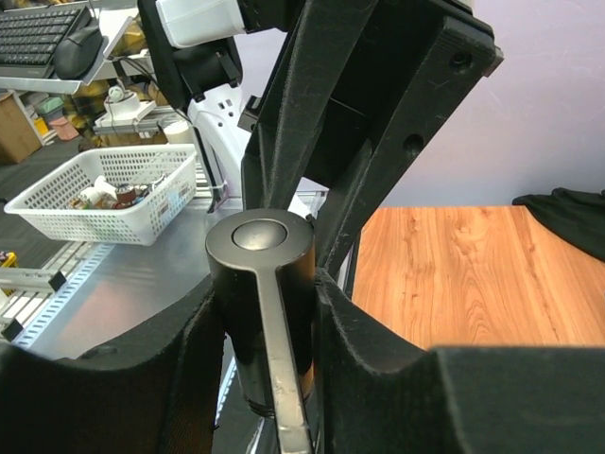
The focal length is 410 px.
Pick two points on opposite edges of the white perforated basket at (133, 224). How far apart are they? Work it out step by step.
Actual span ≈ 36.3 cm
Edges: (19, 194), (194, 194)
Apparent span = 194 - 19 = 175 px
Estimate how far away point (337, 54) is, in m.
0.141
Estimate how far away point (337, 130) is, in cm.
17.9
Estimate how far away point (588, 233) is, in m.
0.590
